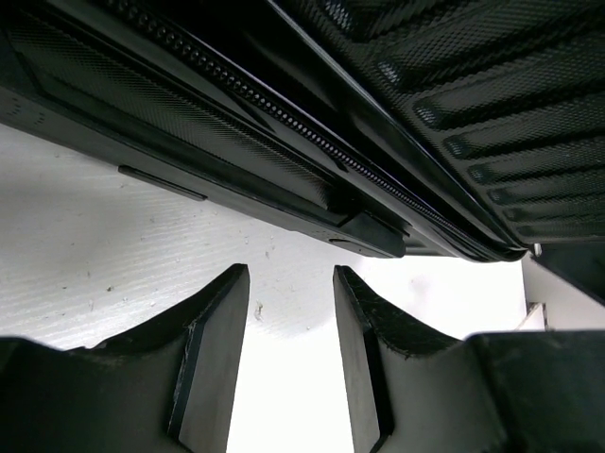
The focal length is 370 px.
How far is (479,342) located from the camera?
0.111 ft

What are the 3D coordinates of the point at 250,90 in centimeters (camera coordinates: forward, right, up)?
(8.8, -1.3, 3.4)

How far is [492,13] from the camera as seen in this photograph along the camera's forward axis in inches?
2.55

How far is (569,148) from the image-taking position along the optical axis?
0.325 feet

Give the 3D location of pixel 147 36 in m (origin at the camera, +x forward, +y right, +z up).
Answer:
(0.073, -0.031, 0.039)

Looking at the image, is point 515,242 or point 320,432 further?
point 320,432

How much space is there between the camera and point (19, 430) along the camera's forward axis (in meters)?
0.035

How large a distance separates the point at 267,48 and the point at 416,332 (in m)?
0.069

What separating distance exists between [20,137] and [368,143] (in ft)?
0.451

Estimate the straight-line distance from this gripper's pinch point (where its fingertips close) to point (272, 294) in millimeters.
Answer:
88

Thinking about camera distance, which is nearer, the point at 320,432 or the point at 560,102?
the point at 560,102

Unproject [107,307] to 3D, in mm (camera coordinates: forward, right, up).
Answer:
(164, -89, -34)

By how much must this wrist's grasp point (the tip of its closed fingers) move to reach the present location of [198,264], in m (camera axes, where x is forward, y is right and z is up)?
(0.049, -0.051, -0.001)

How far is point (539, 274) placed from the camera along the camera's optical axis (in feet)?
2.255

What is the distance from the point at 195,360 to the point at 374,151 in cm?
7.7

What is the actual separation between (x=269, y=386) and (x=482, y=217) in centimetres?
15.8

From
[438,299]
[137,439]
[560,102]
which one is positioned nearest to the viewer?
[137,439]

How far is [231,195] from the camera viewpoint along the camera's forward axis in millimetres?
144

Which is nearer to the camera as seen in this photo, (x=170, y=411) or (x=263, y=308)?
(x=170, y=411)

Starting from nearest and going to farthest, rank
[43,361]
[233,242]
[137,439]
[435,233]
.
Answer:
[43,361], [137,439], [435,233], [233,242]

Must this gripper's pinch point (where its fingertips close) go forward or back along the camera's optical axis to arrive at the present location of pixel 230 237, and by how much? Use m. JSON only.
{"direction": "forward", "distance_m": 0.064}

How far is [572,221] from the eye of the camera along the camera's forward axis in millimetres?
145

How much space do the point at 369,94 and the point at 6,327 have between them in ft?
0.508

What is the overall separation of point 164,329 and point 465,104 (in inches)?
3.50

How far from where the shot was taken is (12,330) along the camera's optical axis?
140mm

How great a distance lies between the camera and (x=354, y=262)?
0.971ft

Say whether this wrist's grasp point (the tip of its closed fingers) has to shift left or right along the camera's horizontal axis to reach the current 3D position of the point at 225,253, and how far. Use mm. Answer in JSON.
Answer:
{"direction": "left", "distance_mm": 39}
